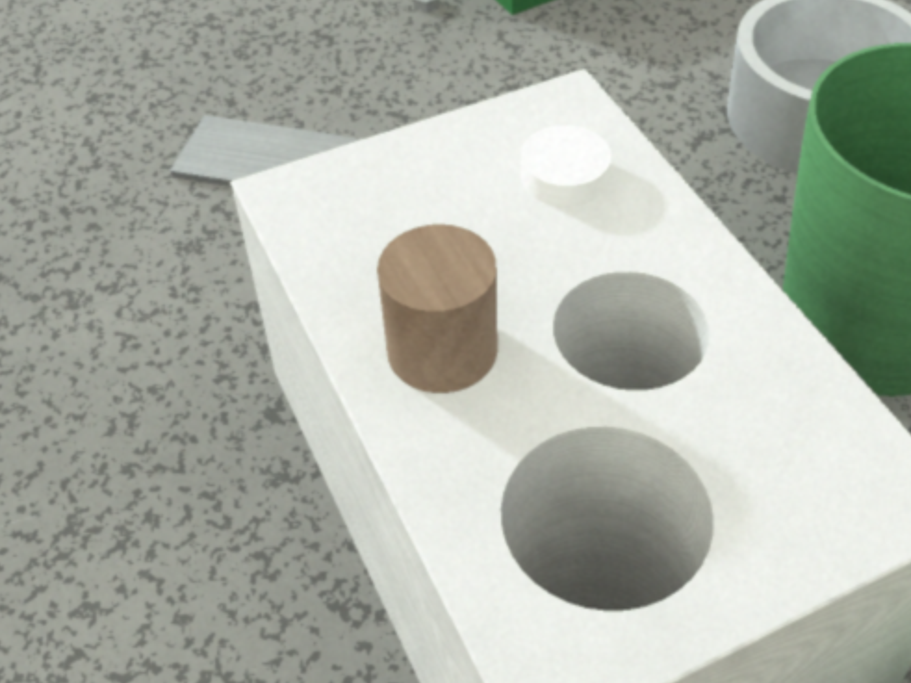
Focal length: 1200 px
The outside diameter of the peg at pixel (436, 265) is 0.9 inches.
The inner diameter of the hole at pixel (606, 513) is 1.5 inches.
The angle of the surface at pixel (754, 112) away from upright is 1°.
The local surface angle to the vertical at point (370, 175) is 90°.
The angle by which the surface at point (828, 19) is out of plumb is 1°.
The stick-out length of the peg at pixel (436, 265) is 1.0 inches.
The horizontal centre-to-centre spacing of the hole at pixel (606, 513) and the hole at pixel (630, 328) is 1.8 inches.
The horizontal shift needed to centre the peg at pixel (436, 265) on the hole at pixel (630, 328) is 1.5 inches.
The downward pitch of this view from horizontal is 50°.
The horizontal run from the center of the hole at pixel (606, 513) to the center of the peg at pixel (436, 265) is 2.0 inches.
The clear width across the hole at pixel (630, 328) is 1.3 inches.
